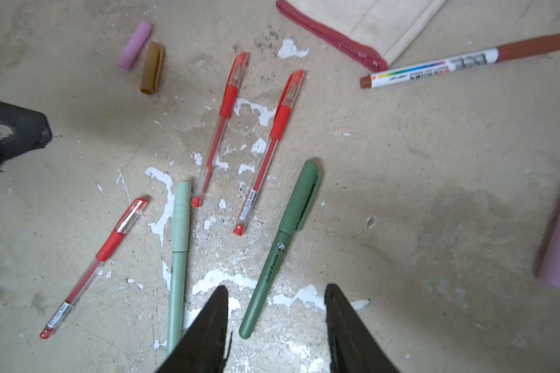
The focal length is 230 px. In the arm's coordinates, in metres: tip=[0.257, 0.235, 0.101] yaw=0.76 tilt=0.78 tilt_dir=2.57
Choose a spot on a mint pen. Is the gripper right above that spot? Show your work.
Mint pen: pixel (179, 259)
Going straight down, the gripper lands at: (299, 270)
Offset right in the picture ≈ -0.100 m
Offset up in the picture ≈ 0.008 m
Picture right, in the arm's axes = (cos(yaw), sin(yaw)) = (cos(0.76), sin(0.76)) = (0.725, 0.689)
Picture up, in the arm's axes = (-sin(yaw), cos(yaw)) = (-0.689, 0.725)
Move = offset right × picture right + offset up × picture up = -0.100 × (0.725, 0.689) + 0.008 × (-0.689, 0.725) = (-0.078, -0.063) m
Goal = tip + move = (0.257, 0.235) + (-0.078, -0.063) = (0.179, 0.172) m
Length of the move = √((-0.078)² + (-0.063)²) = 0.100 m
Lined up (within 0.02 m)? 0.100 ≥ 0.02, so no
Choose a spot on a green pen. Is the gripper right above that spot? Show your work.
Green pen: pixel (280, 248)
Going straight down, the gripper lands at: (299, 270)
Offset right in the picture ≈ -0.013 m
Offset up in the picture ≈ 0.015 m
Picture right, in the arm's axes = (cos(yaw), sin(yaw)) = (cos(0.76), sin(0.76)) = (0.725, 0.689)
Picture up, in the arm's axes = (-sin(yaw), cos(yaw)) = (-0.689, 0.725)
Move = offset right × picture right + offset up × picture up = -0.013 × (0.725, 0.689) + 0.015 × (-0.689, 0.725) = (-0.020, 0.002) m
Goal = tip + move = (0.257, 0.235) + (-0.020, 0.002) = (0.237, 0.237) m
Length of the move = √((-0.020)² + 0.002²) = 0.02010 m
Lined up (within 0.02 m)? 0.02010 ≥ 0.02, so no
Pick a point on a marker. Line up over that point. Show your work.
Marker: pixel (460, 61)
Going straight down, the gripper lands at: (299, 270)
Offset right in the picture ≈ 0.132 m
Offset up in the picture ≈ 0.145 m
Picture right, in the arm's axes = (cos(yaw), sin(yaw)) = (cos(0.76), sin(0.76)) = (0.725, 0.689)
Picture up, in the arm's axes = (-sin(yaw), cos(yaw)) = (-0.689, 0.725)
Move = offset right × picture right + offset up × picture up = 0.132 × (0.725, 0.689) + 0.145 × (-0.689, 0.725) = (-0.004, 0.196) m
Goal = tip + move = (0.257, 0.235) + (-0.004, 0.196) = (0.253, 0.431) m
Length of the move = √((-0.004)² + 0.196²) = 0.196 m
Lined up before the move (within 0.02 m)? 0.196 ≥ 0.02, so no
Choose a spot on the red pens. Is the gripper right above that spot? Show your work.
Red pens: pixel (269, 150)
Going straight down, the gripper lands at: (299, 270)
Offset right in the picture ≈ -0.022 m
Offset up in the picture ≈ 0.091 m
Picture right, in the arm's axes = (cos(yaw), sin(yaw)) = (cos(0.76), sin(0.76)) = (0.725, 0.689)
Picture up, in the arm's axes = (-sin(yaw), cos(yaw)) = (-0.689, 0.725)
Move = offset right × picture right + offset up × picture up = -0.022 × (0.725, 0.689) + 0.091 × (-0.689, 0.725) = (-0.079, 0.051) m
Goal = tip + move = (0.257, 0.235) + (-0.079, 0.051) = (0.178, 0.286) m
Length of the move = √((-0.079)² + 0.051²) = 0.094 m
Lined up (within 0.02 m)? 0.094 ≥ 0.02, so no
